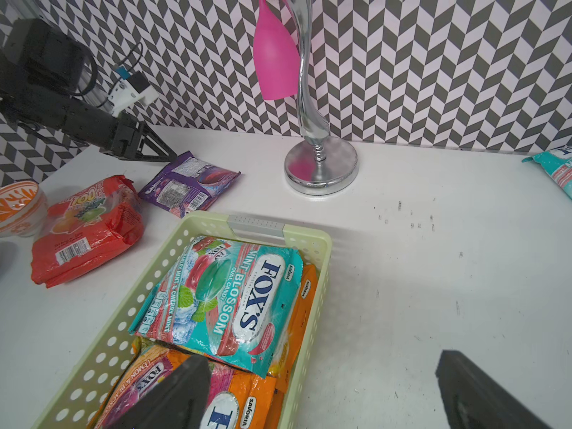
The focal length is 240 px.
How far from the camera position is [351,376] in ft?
0.825

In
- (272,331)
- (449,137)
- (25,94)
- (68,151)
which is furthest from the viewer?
(68,151)

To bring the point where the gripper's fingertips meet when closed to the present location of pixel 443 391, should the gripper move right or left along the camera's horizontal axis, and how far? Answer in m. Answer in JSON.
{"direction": "right", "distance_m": 0.044}

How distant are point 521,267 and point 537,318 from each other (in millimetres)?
63

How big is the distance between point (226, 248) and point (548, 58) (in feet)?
1.672

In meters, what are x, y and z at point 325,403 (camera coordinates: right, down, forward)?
(0.042, 0.184, 0.241)

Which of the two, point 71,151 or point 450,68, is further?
point 71,151

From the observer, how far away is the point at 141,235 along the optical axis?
432 millimetres

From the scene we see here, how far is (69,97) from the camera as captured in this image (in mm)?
389

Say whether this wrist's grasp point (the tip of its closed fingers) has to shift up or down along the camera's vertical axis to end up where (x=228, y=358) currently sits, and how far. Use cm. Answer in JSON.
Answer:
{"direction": "down", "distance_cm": 7.8}

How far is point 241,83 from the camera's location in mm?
517

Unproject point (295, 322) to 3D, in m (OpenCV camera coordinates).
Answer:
(0.012, 0.116, 0.269)

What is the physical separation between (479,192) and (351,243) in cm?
23.6

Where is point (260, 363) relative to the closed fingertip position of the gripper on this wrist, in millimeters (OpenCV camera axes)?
(-36, 80, 137)

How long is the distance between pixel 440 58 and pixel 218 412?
0.521 metres

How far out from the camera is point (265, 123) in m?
0.558

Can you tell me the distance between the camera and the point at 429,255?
32.1cm

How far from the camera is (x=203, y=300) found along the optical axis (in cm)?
27.2

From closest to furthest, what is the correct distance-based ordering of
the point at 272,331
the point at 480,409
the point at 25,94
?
the point at 480,409 < the point at 272,331 < the point at 25,94

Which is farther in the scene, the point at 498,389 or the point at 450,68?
the point at 450,68

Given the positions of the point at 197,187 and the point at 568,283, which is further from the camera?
the point at 197,187

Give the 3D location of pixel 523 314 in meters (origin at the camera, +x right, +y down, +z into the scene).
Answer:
(0.281, 0.110, 0.257)

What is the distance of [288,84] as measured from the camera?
1.390 ft

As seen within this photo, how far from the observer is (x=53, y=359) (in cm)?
32.3

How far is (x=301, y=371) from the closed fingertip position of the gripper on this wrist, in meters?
0.155

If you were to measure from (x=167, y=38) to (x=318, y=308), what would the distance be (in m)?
0.565

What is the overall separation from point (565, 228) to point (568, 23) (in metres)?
0.254
